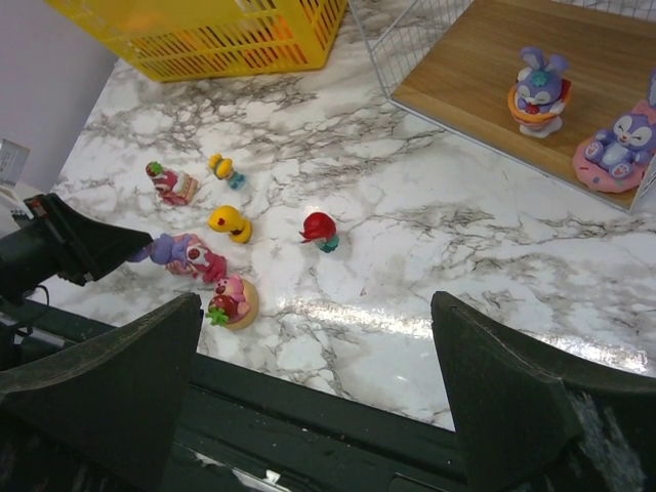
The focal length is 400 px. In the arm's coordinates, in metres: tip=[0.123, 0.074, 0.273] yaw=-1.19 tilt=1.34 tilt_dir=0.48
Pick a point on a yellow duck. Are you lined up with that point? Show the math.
Yellow duck: pixel (227, 219)
Where the gripper would land if lowered vertically: (440, 382)
Offset right in the image ≈ -0.219 m
Offset up in the image ≈ 0.195 m
Image right, in the arm's axes = (cos(yaw), sin(yaw)) = (cos(-1.19), sin(-1.19)) = (0.372, -0.928)
Image up, in the arm's axes = (-sin(yaw), cos(yaw)) = (0.928, 0.372)
Move = offset right × image right + offset up × image up = -0.219 × (0.372, -0.928) + 0.195 × (0.928, 0.372) = (0.099, 0.276) m
New position = tip + move = (0.123, 0.074) + (0.099, 0.276) = (0.222, 0.350) m
Distance to move = √(0.099² + 0.276²) = 0.293 m
Lined up (within 0.02 m)? 0.293 ≥ 0.02, so no
